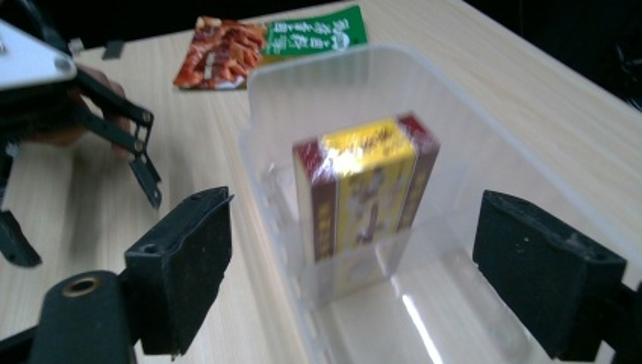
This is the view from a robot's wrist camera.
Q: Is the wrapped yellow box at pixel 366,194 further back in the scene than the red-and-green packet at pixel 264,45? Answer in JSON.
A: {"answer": false}
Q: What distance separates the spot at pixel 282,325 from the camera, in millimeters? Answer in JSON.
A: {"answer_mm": 213}
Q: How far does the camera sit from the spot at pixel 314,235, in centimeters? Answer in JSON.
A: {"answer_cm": 15.2}
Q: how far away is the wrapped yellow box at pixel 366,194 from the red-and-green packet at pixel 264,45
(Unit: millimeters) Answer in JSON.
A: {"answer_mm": 331}
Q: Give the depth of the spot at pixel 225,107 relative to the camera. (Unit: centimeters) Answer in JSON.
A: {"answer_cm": 35.6}
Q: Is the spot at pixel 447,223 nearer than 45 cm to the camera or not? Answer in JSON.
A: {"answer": true}
